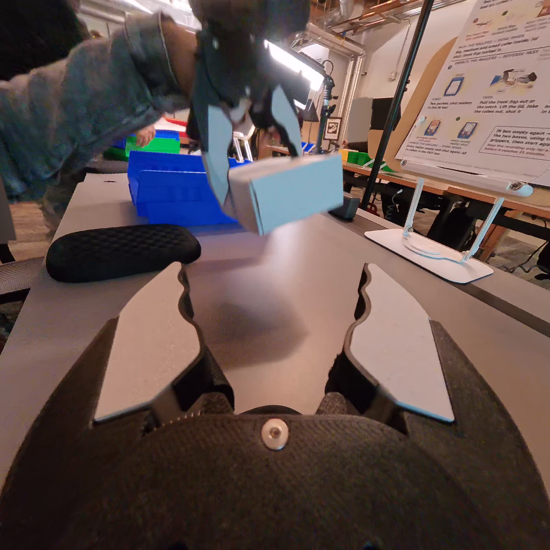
From the viewpoint of this photo, point column 142, row 110 is 273 mm away.
The range from the camera to the grey table at pixel column 297, row 282 is 337 mm.
The distance from the camera to the printed instruction board at pixel column 488, row 98 comes out to 382 mm.
The distance from the camera to the bright lamp panel at pixel column 294, row 68 is 752 mm.
The real-world distance between the grey table at pixel column 297, row 282 and the printed instruction board at pixel column 488, row 98 is approximately 443 mm.
In the depth comparison of the white stand at pixel column 428, row 256 and point column 209, row 51, the closer one is point column 209, row 51.
